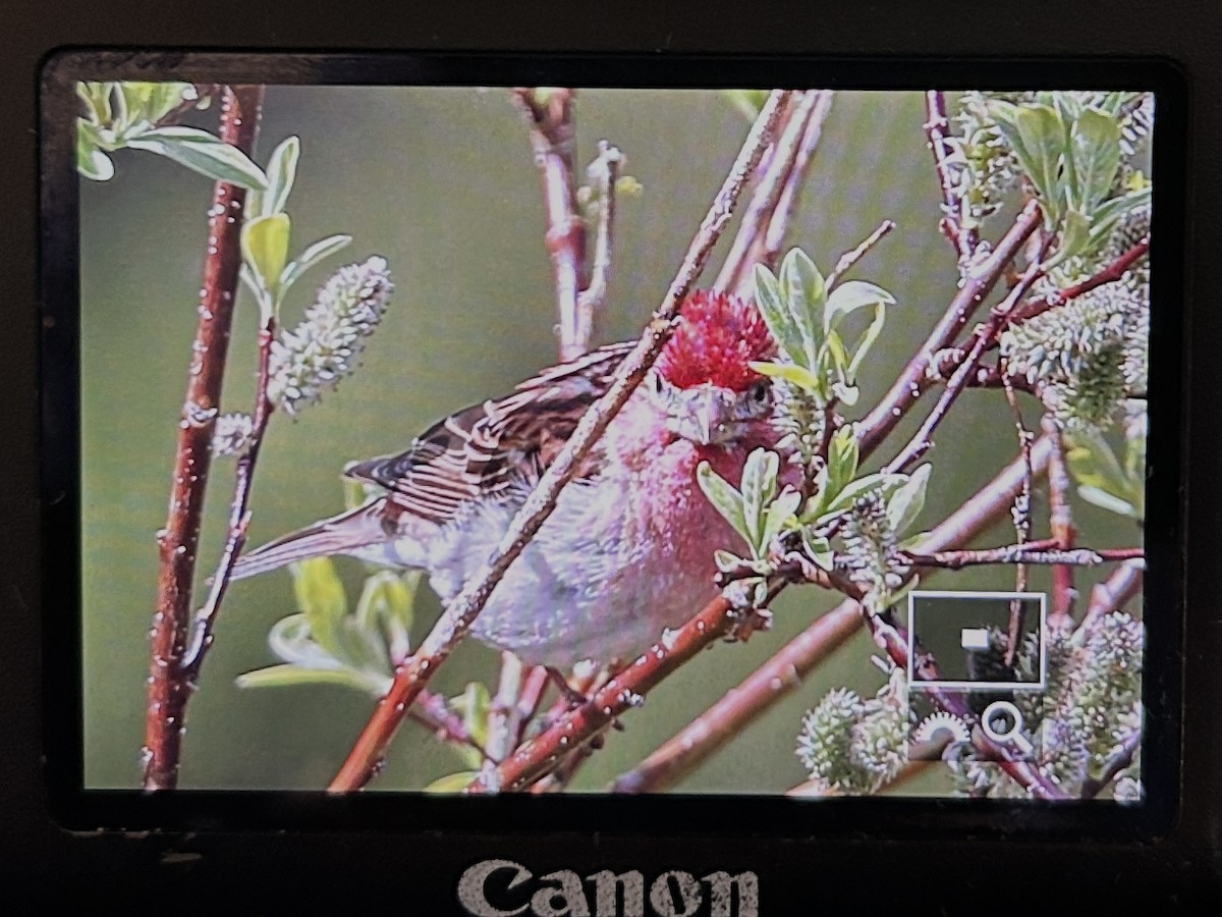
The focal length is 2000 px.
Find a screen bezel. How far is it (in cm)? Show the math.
Position in the image: (665, 802)
Edge pixels: (49, 434), (1178, 494)
Apparent size = √((1178 - 49)² + (494 - 434)²) = 1131 px
Real size ≈ 6.9 cm
Distance = focal length × real size / apparent size = 2000 × 6.9 / 1131 = 12.2 cm
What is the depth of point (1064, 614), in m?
0.122
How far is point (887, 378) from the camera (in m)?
0.122
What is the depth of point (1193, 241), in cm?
12.1
